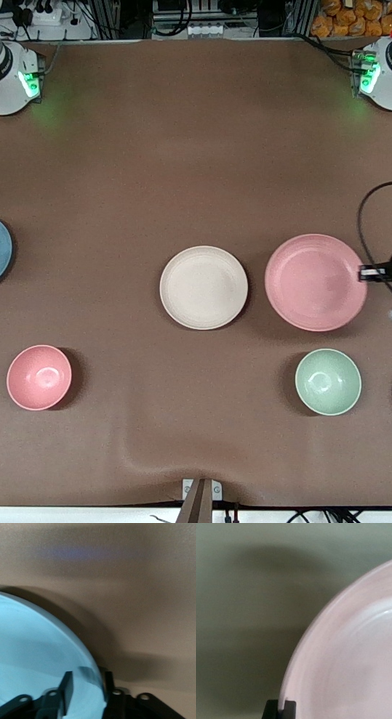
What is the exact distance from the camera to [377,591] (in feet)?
0.477

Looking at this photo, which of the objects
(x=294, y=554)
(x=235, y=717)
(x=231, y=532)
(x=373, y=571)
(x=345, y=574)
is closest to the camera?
(x=373, y=571)

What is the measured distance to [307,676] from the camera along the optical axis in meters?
0.153

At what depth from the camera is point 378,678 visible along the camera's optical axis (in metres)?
0.168

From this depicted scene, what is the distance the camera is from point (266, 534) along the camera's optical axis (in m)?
0.252

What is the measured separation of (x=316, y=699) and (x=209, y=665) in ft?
0.527

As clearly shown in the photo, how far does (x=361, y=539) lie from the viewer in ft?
0.918

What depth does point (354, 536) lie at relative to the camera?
27.6 centimetres

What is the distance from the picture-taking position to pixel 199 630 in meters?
0.265

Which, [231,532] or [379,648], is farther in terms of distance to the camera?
[231,532]

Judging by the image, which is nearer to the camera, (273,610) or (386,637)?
(386,637)

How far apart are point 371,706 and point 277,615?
147 mm

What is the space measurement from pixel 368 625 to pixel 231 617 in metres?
0.162

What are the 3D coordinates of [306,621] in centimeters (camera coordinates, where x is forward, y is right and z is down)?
(29.3, 1.4, 0.1)

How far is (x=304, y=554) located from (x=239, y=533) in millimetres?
69

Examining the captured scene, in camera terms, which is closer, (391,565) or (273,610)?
(391,565)

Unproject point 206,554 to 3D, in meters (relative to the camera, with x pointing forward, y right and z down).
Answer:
(0.244, -0.084, -0.064)

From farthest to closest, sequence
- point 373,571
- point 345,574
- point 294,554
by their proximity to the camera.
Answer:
point 345,574 > point 294,554 > point 373,571

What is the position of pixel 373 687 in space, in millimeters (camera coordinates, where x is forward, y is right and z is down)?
(169, 54, 46)

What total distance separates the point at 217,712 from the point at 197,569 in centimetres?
17.1

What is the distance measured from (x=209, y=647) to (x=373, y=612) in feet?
0.620

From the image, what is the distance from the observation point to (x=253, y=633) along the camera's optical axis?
281 millimetres

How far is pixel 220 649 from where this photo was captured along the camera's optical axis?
277 millimetres
